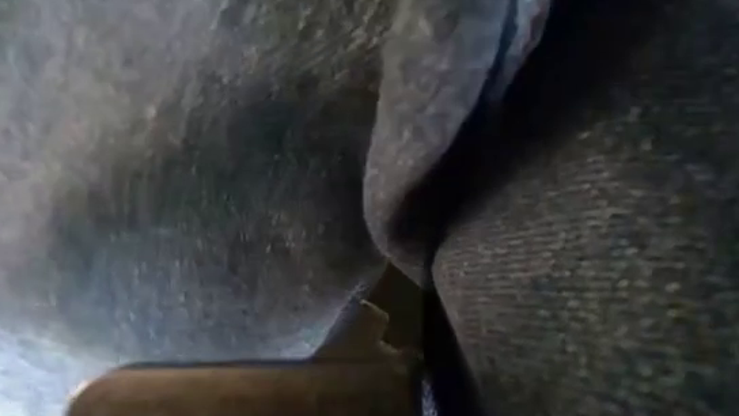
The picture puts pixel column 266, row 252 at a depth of 115 mm.
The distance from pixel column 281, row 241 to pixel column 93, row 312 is 68 mm.
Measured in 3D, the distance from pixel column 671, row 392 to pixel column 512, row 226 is 26 mm.
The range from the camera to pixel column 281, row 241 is 114 mm.
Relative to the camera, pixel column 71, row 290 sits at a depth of 134 mm.
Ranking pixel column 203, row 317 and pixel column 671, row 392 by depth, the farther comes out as pixel column 203, row 317.
